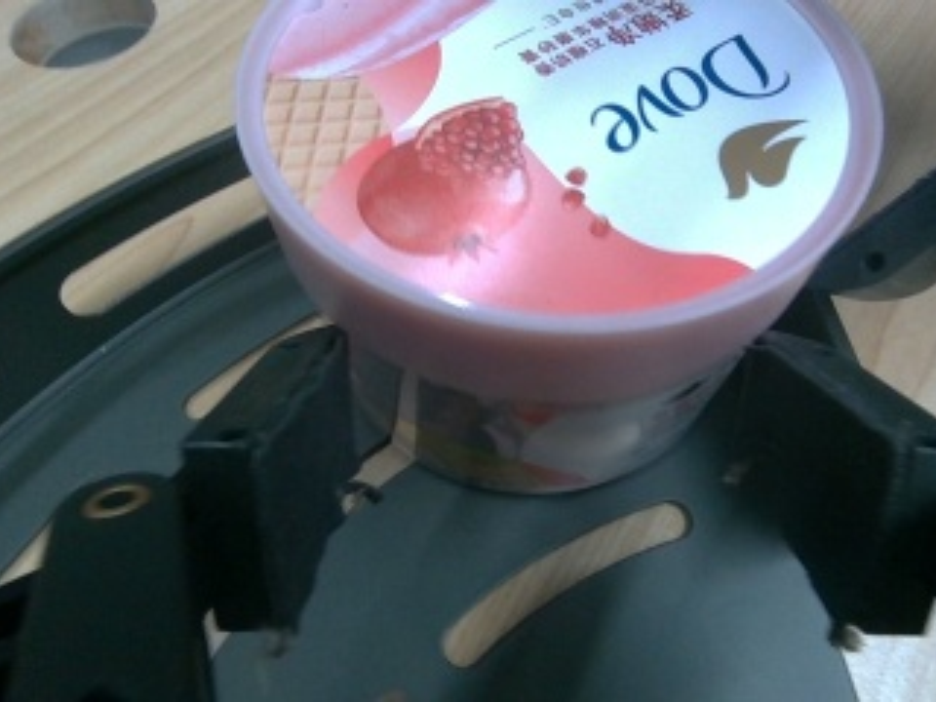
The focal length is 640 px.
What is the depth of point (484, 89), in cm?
9.6
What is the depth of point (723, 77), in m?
0.098
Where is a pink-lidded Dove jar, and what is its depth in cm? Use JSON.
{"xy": [563, 176], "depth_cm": 8.8}
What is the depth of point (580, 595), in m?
0.128
